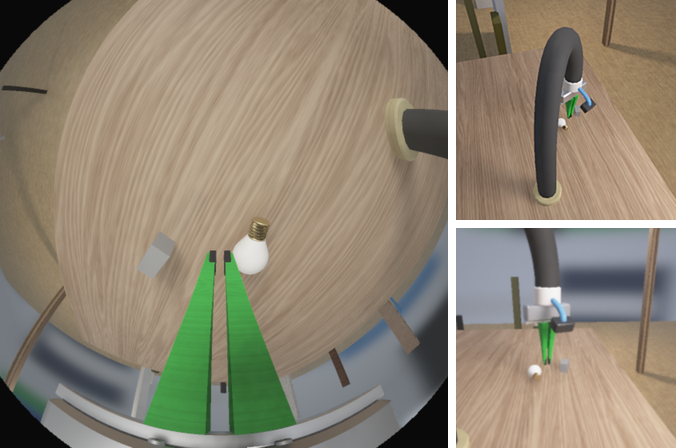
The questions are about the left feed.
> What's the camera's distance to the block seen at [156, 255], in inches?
Estimated at 6 in.
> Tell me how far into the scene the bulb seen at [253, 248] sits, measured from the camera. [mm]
Somewhere near 143 mm.
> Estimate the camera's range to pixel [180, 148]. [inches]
It's roughly 5 in from the lens.
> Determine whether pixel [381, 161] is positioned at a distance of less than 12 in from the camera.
Yep
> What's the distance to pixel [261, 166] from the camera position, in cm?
It's about 14 cm away.
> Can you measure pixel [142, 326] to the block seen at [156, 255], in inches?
Looks like 8 in.
